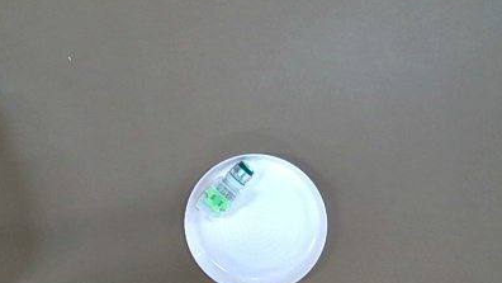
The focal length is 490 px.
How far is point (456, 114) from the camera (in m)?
0.615
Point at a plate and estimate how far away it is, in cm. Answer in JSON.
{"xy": [264, 246], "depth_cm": 65.1}
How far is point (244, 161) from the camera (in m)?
0.619
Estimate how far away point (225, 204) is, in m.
0.622
